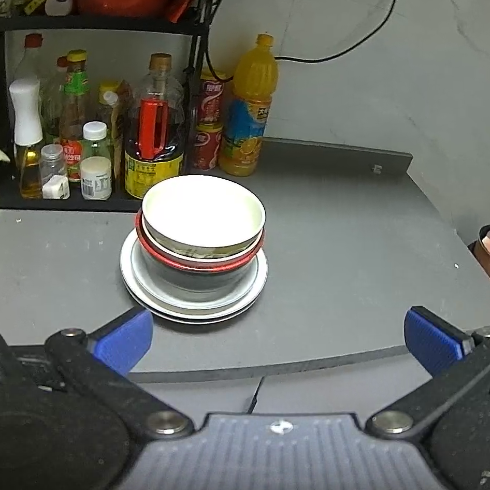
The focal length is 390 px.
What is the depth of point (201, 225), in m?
0.454
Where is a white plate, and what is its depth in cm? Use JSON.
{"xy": [167, 310], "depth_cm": 43.6}
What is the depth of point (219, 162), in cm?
75.1
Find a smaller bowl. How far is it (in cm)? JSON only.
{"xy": [153, 251], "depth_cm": 41.5}
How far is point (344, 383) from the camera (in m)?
0.561
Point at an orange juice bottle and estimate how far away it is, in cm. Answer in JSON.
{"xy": [253, 86], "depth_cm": 64.4}
